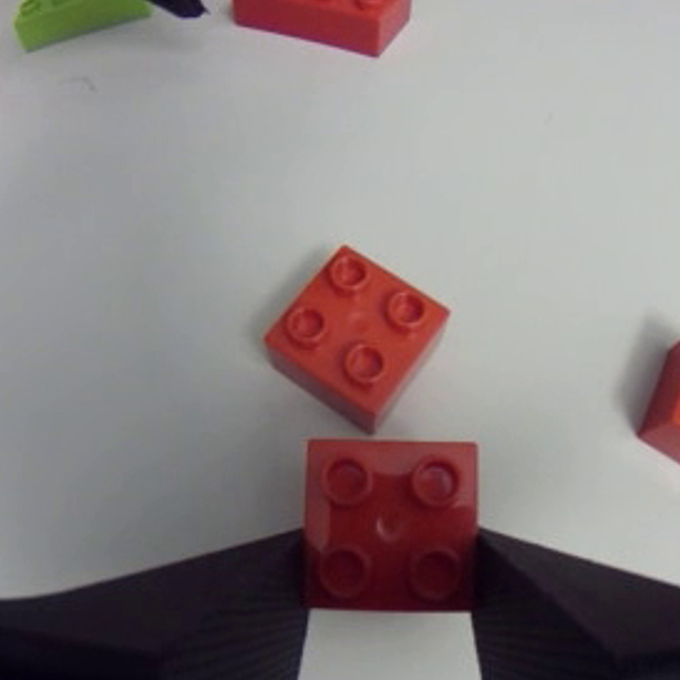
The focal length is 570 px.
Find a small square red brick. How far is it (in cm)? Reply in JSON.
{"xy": [390, 522], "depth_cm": 10.2}
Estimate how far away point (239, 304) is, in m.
0.148
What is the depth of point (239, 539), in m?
0.130
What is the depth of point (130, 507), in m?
0.130
